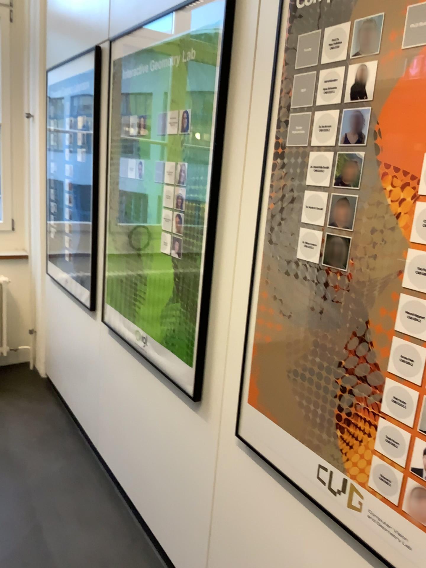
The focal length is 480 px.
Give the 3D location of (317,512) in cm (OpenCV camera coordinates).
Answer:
(26, 58, 118)

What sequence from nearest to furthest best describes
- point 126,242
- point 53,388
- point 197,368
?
point 197,368
point 126,242
point 53,388

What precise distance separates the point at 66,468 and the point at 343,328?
204cm

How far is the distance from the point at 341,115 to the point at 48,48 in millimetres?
2631

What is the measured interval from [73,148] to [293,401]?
6.70ft

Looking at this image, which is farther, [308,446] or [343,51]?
[308,446]

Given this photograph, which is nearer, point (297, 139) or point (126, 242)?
point (297, 139)

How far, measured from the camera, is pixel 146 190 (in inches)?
73.4

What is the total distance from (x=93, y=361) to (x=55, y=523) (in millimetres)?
811

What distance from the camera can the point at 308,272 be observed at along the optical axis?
1.14 metres

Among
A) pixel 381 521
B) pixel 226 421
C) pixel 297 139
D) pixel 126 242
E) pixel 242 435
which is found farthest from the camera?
pixel 126 242

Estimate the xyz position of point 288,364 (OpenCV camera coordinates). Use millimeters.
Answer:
(195, 220, 1215)

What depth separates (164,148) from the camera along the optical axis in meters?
1.75

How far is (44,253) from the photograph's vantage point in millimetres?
3420

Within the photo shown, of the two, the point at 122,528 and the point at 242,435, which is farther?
the point at 122,528

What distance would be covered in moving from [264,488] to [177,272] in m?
0.75

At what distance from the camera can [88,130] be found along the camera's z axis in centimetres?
243

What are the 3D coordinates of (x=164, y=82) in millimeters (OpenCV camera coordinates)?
(-174, -709, 1724)

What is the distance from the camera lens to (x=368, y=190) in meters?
0.98

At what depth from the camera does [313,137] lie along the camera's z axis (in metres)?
1.10

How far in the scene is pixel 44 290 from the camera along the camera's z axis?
11.5ft

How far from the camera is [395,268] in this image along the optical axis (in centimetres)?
93

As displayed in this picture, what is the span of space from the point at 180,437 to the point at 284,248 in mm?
961
